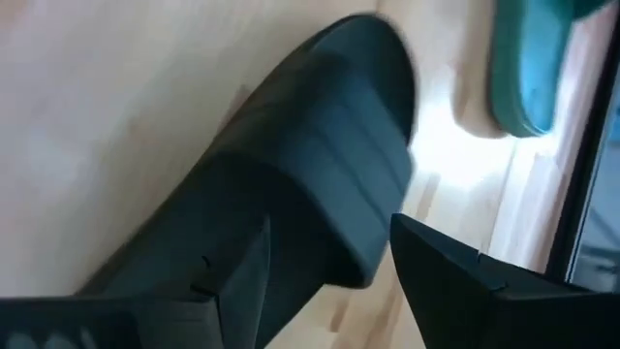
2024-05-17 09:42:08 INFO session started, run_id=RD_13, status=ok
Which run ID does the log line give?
RD_13
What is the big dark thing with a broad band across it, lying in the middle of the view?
A slide sandal
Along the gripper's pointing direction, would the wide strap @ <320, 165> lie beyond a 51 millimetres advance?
no
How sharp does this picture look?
It is rather soft and blurry, with little fine detail.
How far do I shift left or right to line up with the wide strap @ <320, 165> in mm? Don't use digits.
left: six millimetres
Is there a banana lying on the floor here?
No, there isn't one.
